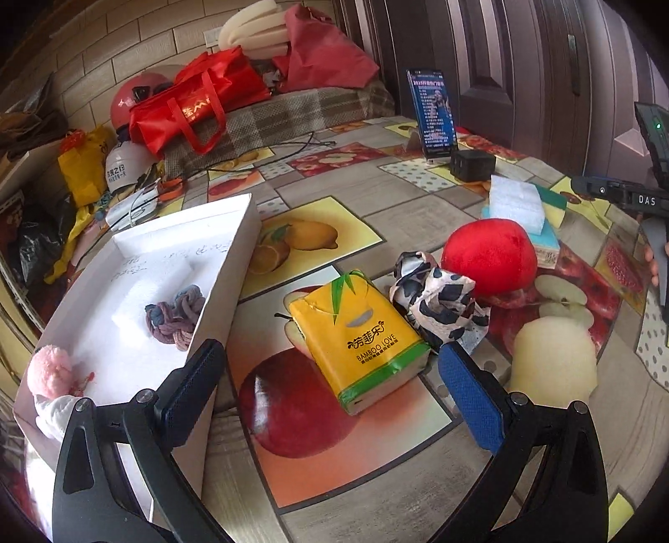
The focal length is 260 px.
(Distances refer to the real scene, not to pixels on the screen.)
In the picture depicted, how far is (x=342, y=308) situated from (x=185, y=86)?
0.762 m

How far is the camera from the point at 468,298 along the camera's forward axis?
0.109 m

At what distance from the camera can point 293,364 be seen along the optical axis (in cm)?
15.4

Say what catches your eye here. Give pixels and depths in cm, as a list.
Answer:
- tissue pack [359,338]: 13.1 cm

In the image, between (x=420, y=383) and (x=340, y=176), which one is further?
(x=340, y=176)

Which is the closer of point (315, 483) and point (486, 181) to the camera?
point (315, 483)

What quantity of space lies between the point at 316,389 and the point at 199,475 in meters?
0.090

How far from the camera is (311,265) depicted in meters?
0.224

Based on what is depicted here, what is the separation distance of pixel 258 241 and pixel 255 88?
61.6 centimetres

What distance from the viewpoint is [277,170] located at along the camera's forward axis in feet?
1.439

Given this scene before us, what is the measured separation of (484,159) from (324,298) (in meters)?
0.317

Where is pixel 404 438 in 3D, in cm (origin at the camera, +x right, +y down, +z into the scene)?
(3.8, 8.6, 11.1)

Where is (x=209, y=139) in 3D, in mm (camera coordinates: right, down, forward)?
(-336, -372, 587)

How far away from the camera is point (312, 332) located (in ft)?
0.459

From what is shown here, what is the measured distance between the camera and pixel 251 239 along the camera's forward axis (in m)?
0.247

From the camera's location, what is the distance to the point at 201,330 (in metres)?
0.135

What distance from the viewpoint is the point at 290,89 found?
2.167 ft

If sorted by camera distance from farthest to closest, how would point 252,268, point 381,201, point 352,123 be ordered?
point 352,123
point 381,201
point 252,268
